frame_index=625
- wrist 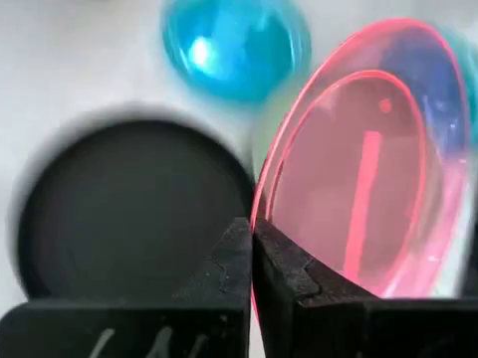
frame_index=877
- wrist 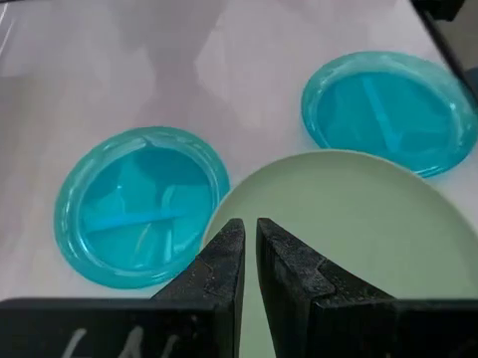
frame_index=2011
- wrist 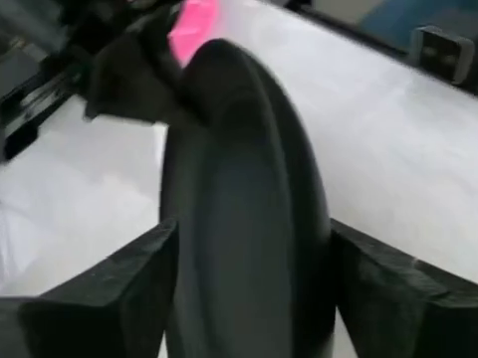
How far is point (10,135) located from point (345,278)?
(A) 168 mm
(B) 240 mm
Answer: A
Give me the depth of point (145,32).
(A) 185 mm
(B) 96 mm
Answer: A
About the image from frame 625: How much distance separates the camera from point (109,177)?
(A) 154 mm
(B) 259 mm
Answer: B
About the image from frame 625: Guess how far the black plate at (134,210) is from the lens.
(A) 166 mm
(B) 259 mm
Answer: B
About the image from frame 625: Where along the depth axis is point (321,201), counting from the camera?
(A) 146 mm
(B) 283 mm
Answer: A
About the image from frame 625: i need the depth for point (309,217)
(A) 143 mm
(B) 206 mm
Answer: A
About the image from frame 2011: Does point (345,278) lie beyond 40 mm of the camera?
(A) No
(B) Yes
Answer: B
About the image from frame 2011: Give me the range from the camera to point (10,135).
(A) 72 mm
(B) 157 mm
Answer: B
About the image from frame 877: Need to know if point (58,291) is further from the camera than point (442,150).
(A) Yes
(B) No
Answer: B
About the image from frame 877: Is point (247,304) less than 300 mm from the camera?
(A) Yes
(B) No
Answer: A
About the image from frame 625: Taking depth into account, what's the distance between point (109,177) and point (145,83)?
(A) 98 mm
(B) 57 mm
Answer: A
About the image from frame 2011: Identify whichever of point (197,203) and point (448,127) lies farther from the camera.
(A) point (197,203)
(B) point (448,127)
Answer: B
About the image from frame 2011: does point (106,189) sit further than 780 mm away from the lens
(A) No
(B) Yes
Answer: A
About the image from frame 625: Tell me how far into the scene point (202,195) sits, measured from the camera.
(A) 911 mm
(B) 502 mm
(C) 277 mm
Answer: C
